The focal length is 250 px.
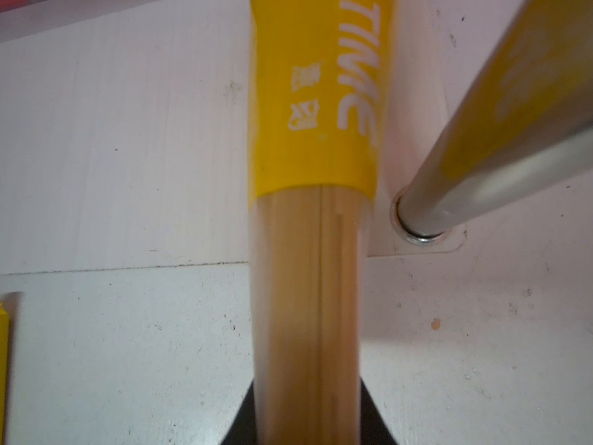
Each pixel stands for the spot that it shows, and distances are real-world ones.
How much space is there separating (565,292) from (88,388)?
37.7 cm

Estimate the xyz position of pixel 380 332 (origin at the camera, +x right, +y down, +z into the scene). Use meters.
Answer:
(0.062, 0.076, 0.182)

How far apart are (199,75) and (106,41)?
9.7cm

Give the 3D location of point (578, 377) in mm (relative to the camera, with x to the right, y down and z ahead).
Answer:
(179, 92, 154)

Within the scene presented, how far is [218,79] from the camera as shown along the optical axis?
17.2 cm

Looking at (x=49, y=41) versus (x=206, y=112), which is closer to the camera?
(x=206, y=112)

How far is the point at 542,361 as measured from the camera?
0.159 m

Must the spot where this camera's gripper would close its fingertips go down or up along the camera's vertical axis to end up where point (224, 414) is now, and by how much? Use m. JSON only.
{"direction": "down", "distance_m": 0.089}

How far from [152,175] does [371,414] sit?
0.573 feet

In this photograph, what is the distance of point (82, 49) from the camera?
0.680ft

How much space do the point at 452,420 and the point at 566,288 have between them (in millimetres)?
113

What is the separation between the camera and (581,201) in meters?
0.170

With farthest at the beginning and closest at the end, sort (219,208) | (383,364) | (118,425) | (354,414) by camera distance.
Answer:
1. (118,425)
2. (383,364)
3. (219,208)
4. (354,414)

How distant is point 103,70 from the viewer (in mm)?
198

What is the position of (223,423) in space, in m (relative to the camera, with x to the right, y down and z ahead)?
(-0.056, 0.145, 0.194)

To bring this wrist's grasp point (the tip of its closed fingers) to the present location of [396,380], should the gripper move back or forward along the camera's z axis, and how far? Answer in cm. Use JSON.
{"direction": "forward", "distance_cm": 8.0}

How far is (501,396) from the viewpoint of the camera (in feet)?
0.526

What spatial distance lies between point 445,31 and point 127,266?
300 millimetres

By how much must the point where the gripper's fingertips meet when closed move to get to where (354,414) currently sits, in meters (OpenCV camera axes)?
(0.013, -0.006, -0.034)

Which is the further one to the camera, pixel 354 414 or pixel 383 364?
pixel 383 364

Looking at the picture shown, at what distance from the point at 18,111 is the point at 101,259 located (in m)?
0.156

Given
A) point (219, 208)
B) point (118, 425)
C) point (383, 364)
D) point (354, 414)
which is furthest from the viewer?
point (118, 425)

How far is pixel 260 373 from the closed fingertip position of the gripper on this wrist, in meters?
0.039

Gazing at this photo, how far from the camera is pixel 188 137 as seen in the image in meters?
0.169

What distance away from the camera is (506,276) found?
17.2 centimetres

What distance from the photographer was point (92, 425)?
21.5 centimetres

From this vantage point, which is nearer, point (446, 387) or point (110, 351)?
point (446, 387)
